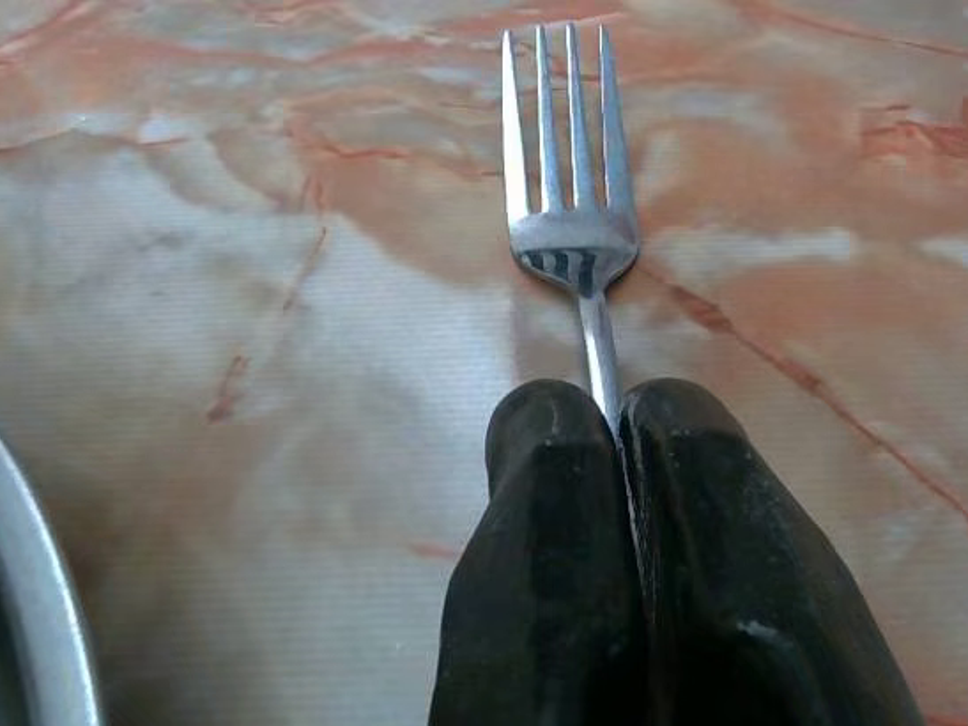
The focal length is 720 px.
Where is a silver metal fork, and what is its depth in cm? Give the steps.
Pixel: (577, 247)
Endpoints: (509, 237), (636, 222)
Size in pixels = √((636 - 509)² + (237 - 222)²) = 128 px
True size ≈ 2.4 cm
Distance from the camera = focal length · true size / size in pixels = 720 · 2.4 / 128 = 13.5 cm
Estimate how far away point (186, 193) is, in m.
0.14
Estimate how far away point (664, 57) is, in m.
0.16
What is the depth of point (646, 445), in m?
0.08
